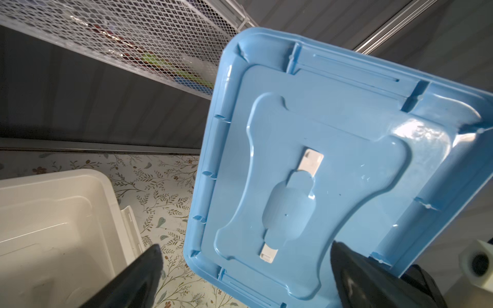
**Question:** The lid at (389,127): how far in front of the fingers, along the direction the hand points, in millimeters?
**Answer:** 78 millimeters in the pointing direction.

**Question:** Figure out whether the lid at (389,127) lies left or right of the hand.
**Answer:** Should be right.

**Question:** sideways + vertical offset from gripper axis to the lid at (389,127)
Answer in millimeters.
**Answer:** Go 123 millimeters to the right and 41 millimeters up.

